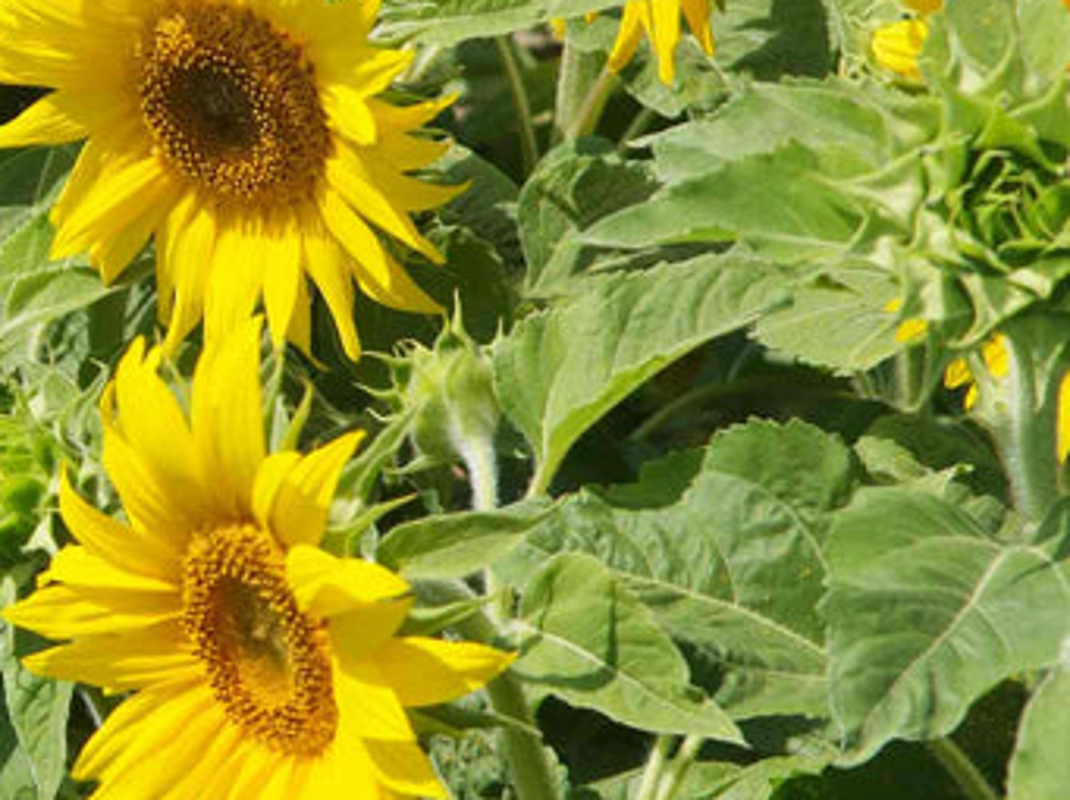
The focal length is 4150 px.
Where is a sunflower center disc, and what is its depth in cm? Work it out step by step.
Position in the image: (258, 641)
Edge pixels: (208, 531), (309, 754)
Apparent size = √((309 − 208)² + (754 − 531)²) = 245 px
Real size ≈ 5.7 cm
Depth = focal length × real size / apparent size = 4150 × 5.7 / 245 = 96.6 cm
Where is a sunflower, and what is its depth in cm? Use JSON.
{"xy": [246, 660], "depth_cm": 96.6}
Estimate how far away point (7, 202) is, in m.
1.144
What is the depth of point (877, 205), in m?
0.915
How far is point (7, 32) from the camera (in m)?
1.037
